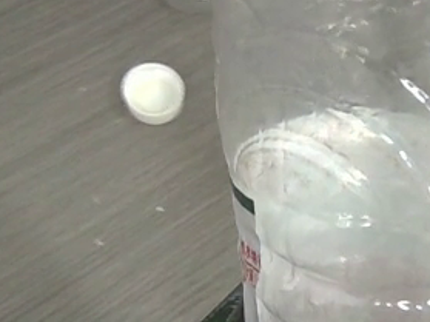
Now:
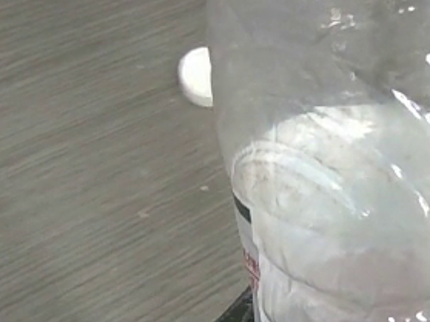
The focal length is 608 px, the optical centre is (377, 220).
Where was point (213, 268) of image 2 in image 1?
[175, 290]
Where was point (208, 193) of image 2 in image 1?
[164, 213]
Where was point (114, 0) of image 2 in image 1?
[49, 21]
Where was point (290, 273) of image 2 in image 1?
moved
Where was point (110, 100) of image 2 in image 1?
[54, 128]
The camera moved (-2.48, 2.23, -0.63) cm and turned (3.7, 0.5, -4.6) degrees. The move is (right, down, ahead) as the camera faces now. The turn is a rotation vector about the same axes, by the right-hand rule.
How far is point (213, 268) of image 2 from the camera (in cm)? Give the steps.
Same point in image 1: (175, 290)
Lens distortion: small
Without the rotation = (175, 290) rotated by (-3.7, -0.5, 4.6) degrees = (161, 313)
Parallax in x = 161 - 213 = -52 px
Pixels from centre = 161 - 377 = -216 px
Depth = (focal length * move right - pixels from centre * move ahead) / parallax = (608 * (-2.48) - (-216) * (-0.63)) / (-52) = (-1507.84 - 136.08) / (-52) = -1643.92 / (-52) = 31.6 cm
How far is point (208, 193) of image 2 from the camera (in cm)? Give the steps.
Same point in image 1: (164, 213)
Lens distortion: small
Without the rotation = (164, 213) rotated by (-3.7, -0.5, 4.6) degrees = (158, 235)
Parallax in x = 158 - 208 = -50 px
Pixels from centre = 158 - 377 = -219 px
Depth = (focal length * move right - pixels from centre * move ahead) / parallax = (608 * (-2.48) - (-219) * (-0.63)) / (-50) = (-1507.84 - 137.97) / (-50) = -1645.81 / (-50) = 32.9 cm
